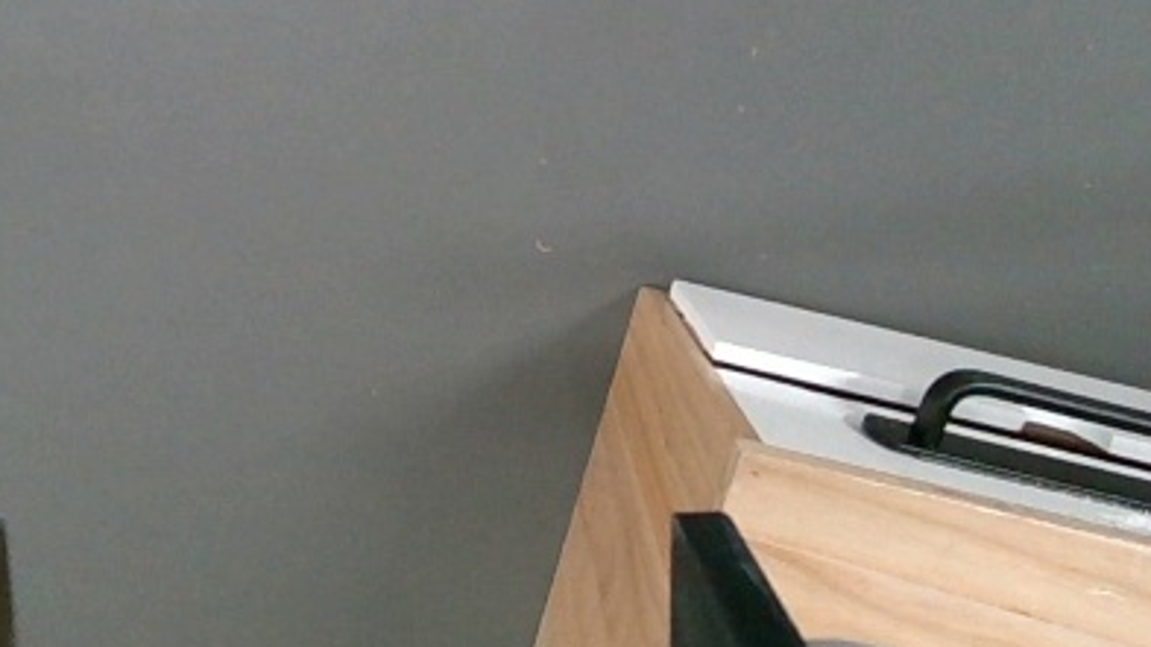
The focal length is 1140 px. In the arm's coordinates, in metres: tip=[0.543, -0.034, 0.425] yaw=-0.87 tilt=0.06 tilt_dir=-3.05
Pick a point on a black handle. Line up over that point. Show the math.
Black handle: pixel (944, 405)
Going straight down, the gripper lands at: (425, 167)
Error right in the picture ~ 0.207 m
Error up in the picture ~ -0.075 m
Picture right, in the arm's axes = (cos(yaw), sin(yaw)) = (cos(-0.87), sin(-0.87)) = (0.645, -0.764)
Picture up, in the arm's axes = (-sin(yaw), cos(yaw)) = (0.764, 0.645)
Move = error right * picture right + error up * picture up = 0.207 * (0.645, -0.764) + (-0.075) * (0.764, 0.645) = (0.076, -0.207) m
Target = tip + move = (0.543, -0.034) + (0.076, -0.207) = (0.619, -0.241) m
Length of the move = sqrt(0.076**2 + (-0.207)**2) = 0.221 m
Lined up already (within 0.02 m)? 0.221 >= 0.02, so no
